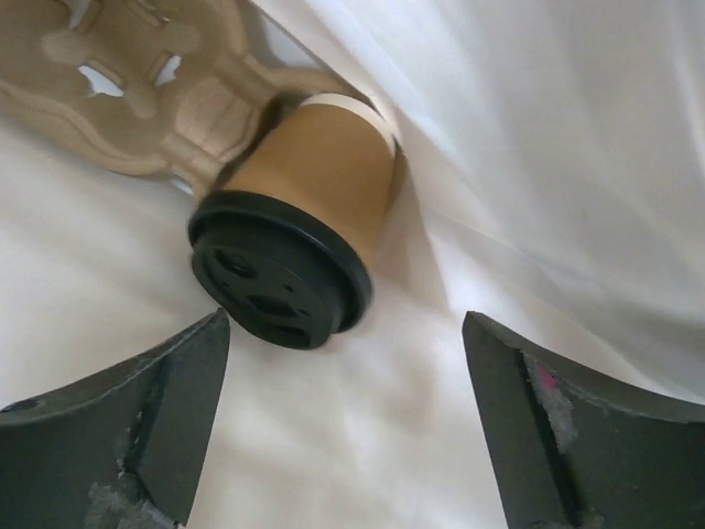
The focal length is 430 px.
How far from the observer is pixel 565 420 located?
8.2 centimetres

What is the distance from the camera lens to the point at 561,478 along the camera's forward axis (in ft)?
0.274

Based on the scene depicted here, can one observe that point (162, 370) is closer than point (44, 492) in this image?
No

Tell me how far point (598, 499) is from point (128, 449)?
8.6cm

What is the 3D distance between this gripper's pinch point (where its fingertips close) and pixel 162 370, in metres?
0.065

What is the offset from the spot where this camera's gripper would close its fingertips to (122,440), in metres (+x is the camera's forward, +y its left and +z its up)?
(-0.067, 0.042, -0.013)

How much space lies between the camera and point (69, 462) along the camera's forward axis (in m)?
0.066

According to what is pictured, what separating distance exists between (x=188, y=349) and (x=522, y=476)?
90 mm

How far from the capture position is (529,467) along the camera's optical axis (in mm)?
99

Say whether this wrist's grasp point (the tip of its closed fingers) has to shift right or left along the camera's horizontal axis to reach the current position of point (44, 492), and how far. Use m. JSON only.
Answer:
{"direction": "left", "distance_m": 0.043}

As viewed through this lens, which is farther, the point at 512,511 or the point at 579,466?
the point at 512,511

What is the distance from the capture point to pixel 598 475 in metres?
0.071

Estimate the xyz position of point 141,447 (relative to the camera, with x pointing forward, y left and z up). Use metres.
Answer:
(0.089, 0.044, -0.038)

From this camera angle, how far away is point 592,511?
0.075 meters

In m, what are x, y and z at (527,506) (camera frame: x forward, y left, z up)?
(0.100, -0.041, -0.056)

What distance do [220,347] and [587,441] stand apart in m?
0.109

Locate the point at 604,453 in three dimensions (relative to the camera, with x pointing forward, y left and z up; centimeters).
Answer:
(6.9, -4.1, -3.1)

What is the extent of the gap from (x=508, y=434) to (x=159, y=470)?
0.086 m

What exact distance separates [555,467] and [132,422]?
3.36 inches

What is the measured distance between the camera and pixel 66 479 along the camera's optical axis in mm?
66

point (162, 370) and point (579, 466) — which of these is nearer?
point (579, 466)

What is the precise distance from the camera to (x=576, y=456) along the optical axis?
0.256 feet

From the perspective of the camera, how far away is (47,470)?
62mm

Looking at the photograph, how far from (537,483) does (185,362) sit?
89 mm
